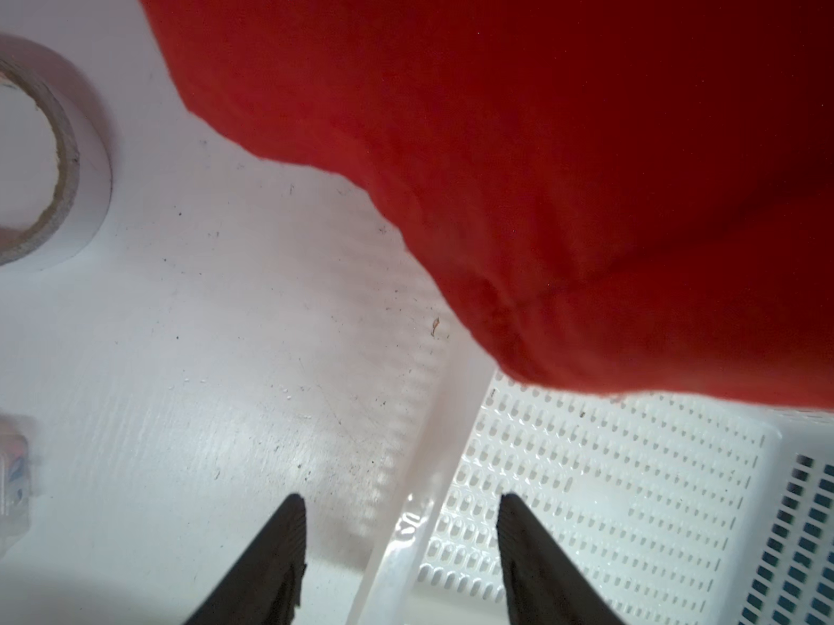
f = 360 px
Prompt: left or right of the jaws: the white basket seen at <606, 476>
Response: right

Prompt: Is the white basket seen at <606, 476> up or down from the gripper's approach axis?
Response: down

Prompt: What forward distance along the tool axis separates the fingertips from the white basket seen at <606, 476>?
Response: 113 millimetres

